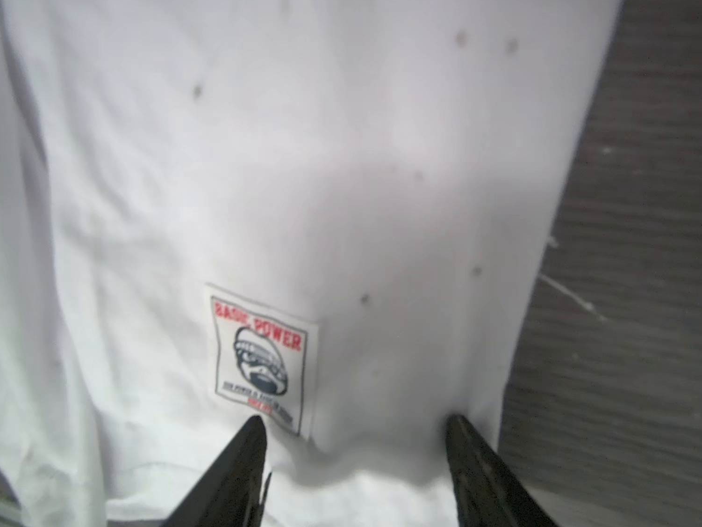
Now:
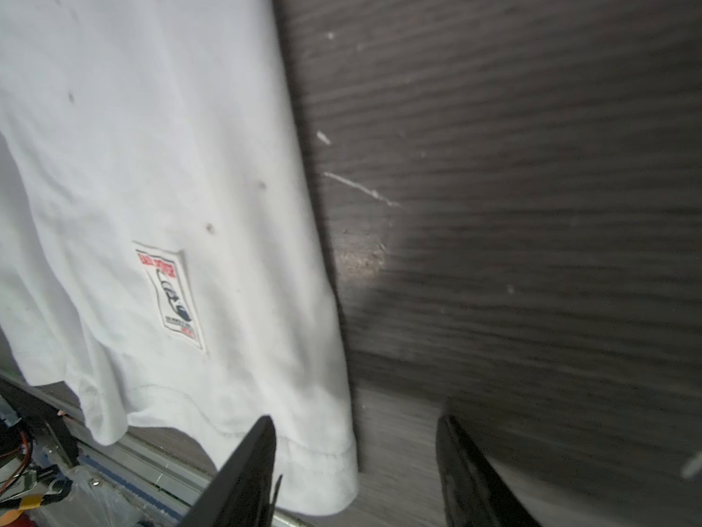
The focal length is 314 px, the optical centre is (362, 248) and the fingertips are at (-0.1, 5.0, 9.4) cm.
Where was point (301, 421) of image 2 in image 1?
[416, 526]
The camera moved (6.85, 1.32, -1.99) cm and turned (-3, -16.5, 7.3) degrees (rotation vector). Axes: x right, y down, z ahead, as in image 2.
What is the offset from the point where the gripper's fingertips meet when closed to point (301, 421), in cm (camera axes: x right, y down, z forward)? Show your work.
In image 1: (416, 526)
Lens distortion: small
Without the rotation = (416, 526) rotated by (3, 16.5, -7.3) degrees = (550, 512)
Disparity in x = 550 - 301 = 249 px
Pixels from centre = 550 - 362 = 188 px
Depth = (focal length · move right - pixels from centre · move ahead) / disparity = (314 · 6.85 - 188 · (-1.99)) / 249 = (2150.9 - (-374.12)) / 249 = 2525.02 / 249 = 10.1 cm
Right of the camera ≈ -2.0 cm
Down from the camera ≈ 5.2 cm
Offset = (right, down, depth) - fingertips = (-2.0, 5.2, 10.1) - (-0.1, 5.0, 9.4) = (-1.9, 0.2, 0.7) cm
Between the fingers? maybe
